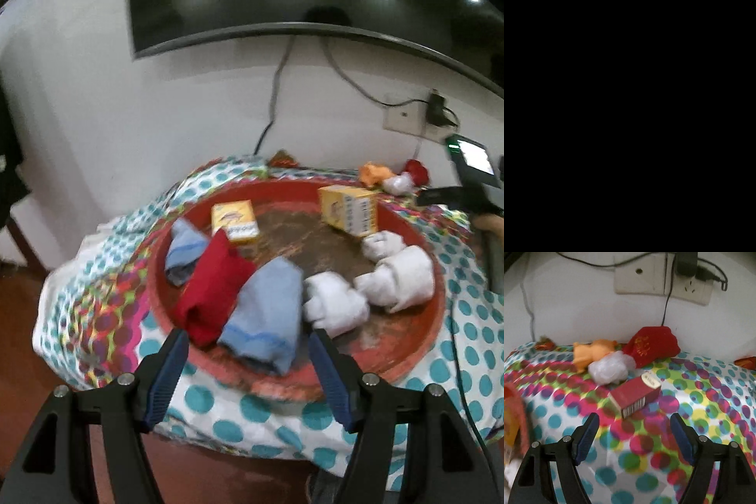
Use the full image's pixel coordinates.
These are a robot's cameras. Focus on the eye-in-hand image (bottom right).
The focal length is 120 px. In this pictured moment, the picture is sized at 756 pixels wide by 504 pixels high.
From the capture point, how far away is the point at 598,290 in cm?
17.1

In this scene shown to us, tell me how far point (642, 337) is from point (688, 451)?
160 mm

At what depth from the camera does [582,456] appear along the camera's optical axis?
0.062 m

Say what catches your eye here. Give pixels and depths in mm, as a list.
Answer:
- orange toy (588,352): 179 mm
- red pouch (652,347): 180 mm
- small red box (635,397): 133 mm
- dotted cloth (712,399): 154 mm
- white crinkly plastic wad (610,368): 151 mm

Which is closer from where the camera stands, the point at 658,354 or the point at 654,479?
the point at 654,479

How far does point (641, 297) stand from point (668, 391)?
0.167 meters

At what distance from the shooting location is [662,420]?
140mm

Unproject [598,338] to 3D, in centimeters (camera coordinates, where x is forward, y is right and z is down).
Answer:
(25.4, -7.4, -9.1)

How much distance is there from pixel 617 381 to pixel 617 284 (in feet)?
0.556

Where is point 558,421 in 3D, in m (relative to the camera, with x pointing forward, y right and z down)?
(0.138, -0.104, 0.061)

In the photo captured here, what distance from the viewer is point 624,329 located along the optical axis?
0.749 ft

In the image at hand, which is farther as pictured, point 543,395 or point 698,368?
point 698,368

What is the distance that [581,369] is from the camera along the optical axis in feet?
0.636

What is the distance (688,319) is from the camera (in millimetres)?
185

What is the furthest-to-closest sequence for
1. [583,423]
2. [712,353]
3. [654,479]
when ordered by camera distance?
[712,353] > [583,423] > [654,479]

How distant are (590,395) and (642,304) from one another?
0.590ft

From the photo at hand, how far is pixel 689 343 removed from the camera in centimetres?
22.0

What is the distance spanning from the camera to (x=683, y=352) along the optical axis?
0.237 m
